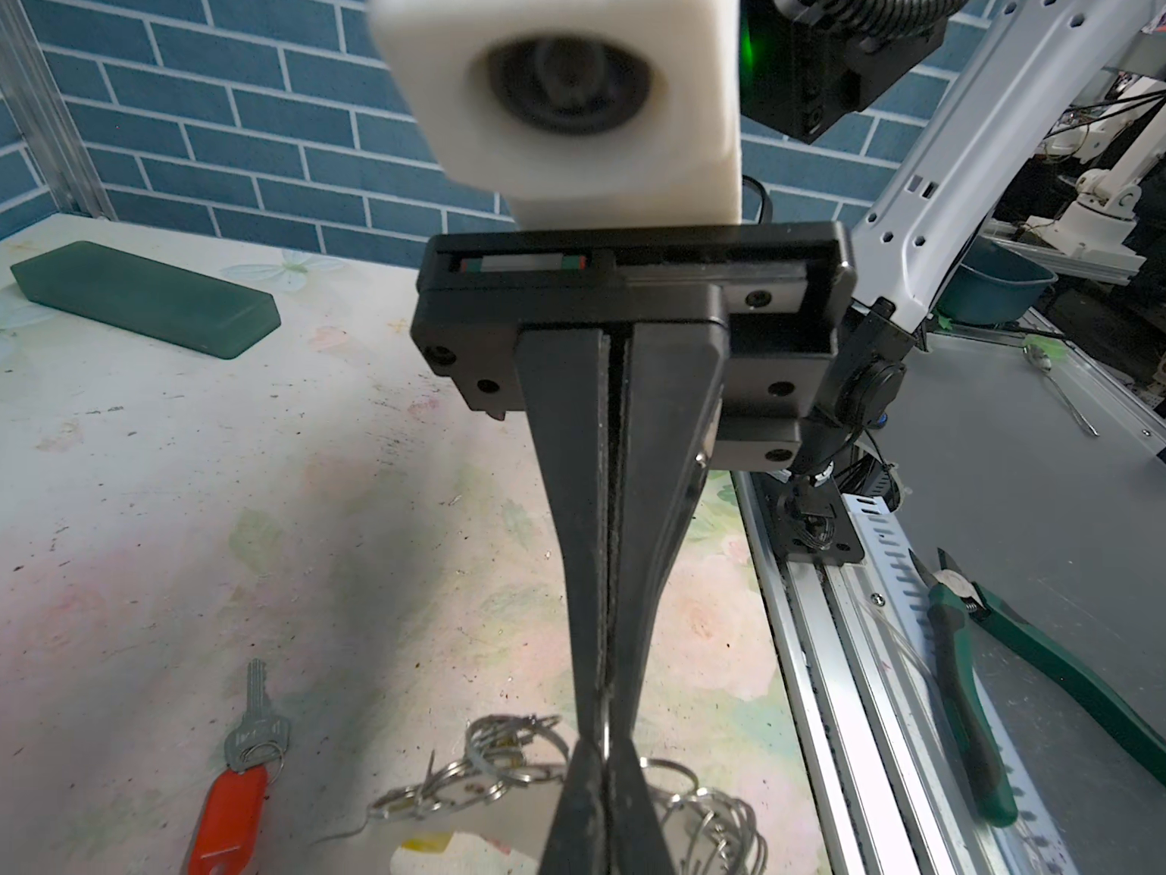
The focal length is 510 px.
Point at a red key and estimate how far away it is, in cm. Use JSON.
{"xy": [228, 826], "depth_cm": 21.8}
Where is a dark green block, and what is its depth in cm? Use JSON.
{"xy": [86, 279], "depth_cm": 43.3}
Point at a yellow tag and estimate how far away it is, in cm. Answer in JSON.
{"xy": [425, 842], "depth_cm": 23.1}
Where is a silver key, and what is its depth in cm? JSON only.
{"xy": [258, 740], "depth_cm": 24.8}
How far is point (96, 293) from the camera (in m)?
0.43
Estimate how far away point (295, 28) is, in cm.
49.4
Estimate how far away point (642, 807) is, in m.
0.07
